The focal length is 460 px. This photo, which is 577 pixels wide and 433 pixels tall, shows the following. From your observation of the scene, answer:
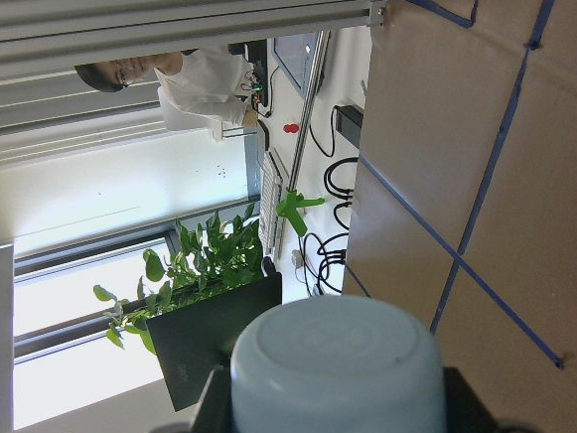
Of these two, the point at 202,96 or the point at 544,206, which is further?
the point at 202,96

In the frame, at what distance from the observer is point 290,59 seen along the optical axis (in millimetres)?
981

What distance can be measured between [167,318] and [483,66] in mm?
789

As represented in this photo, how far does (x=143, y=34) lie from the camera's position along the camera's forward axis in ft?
1.480

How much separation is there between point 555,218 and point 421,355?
35.4 cm

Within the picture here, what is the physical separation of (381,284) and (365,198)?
0.145 metres

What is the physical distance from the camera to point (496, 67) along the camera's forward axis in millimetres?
421

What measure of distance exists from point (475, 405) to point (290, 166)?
111.0cm

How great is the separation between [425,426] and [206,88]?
1.594 metres

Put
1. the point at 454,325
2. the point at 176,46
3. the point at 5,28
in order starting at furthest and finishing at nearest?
the point at 454,325 > the point at 176,46 > the point at 5,28

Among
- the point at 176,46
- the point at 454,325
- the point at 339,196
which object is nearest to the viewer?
the point at 176,46

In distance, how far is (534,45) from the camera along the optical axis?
14.88 inches

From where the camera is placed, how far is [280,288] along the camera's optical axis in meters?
1.095

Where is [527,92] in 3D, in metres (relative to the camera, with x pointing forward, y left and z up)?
(0.395, -0.207, 0.107)

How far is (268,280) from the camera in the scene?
1.059 meters

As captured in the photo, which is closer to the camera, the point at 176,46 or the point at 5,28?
the point at 5,28

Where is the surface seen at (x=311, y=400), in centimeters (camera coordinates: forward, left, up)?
(10.2, -0.5, -4.1)

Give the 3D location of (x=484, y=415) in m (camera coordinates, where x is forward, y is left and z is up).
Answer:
(0.118, -0.051, -0.052)

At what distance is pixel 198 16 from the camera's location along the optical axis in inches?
18.33

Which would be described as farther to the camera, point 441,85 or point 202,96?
point 202,96

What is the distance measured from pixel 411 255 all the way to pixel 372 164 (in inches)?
5.67

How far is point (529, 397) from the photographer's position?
48.9cm

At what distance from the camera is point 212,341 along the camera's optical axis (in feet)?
3.634
